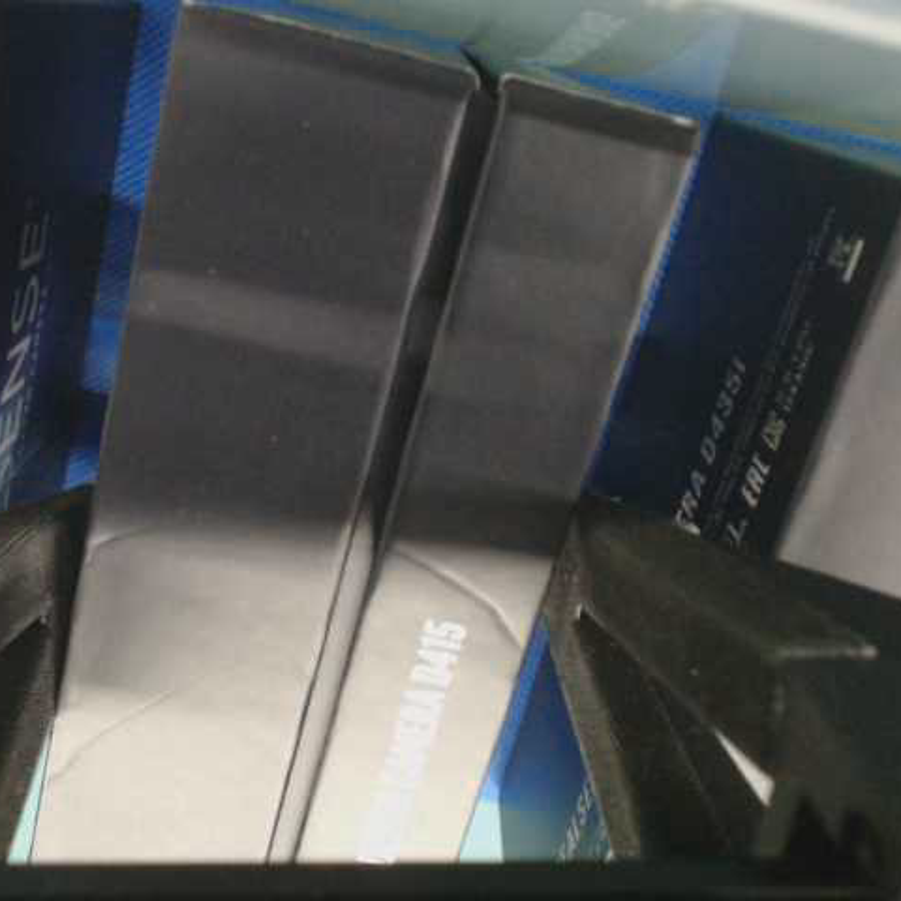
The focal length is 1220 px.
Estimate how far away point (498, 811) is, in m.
0.255
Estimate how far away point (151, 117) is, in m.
0.215
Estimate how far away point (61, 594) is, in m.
0.143
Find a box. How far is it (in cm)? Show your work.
Location: (288, 295)
Endpoints: (108, 429), (387, 479)
Span in the image = sqrt((387 - 108)^2 + (479 - 429)^2) = 283 px
Actual span: about 3.2 cm
Distance = focal length * actual span / span in the image = 1220 * 3.2 / 283 = 13.8 cm
